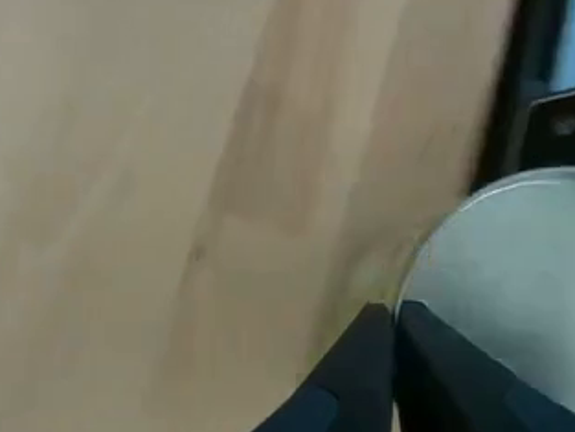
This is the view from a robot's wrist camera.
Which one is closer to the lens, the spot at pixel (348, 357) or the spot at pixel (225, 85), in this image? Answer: The spot at pixel (348, 357)
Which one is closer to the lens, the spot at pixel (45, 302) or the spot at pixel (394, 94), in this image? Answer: The spot at pixel (45, 302)
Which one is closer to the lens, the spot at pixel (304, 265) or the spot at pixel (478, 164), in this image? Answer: The spot at pixel (304, 265)
